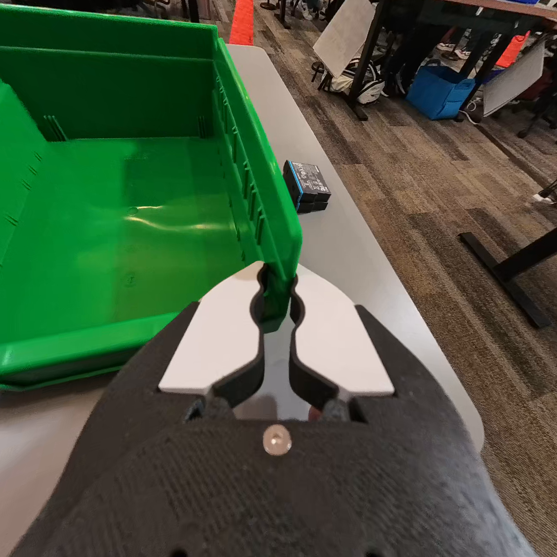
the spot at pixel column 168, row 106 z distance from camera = 10.6 in
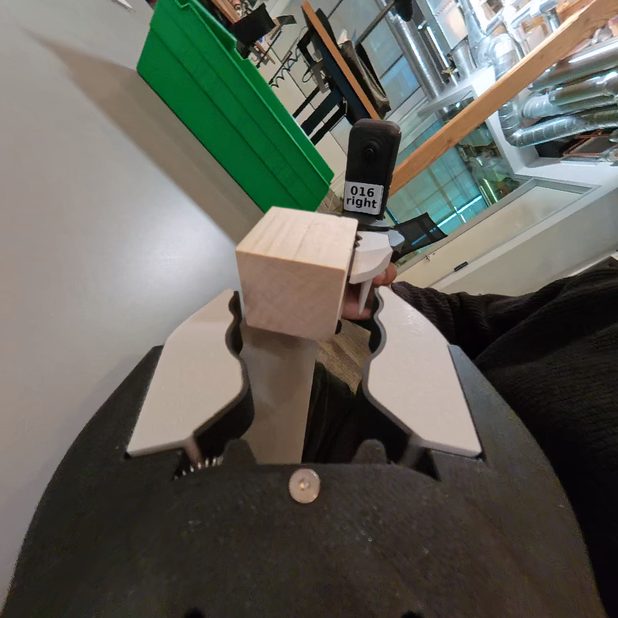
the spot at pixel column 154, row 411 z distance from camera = 2.7 in
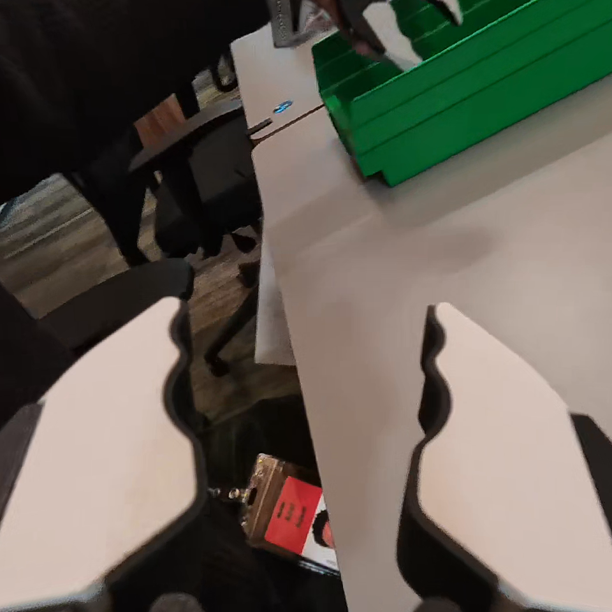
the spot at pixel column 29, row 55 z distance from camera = 17.0 in
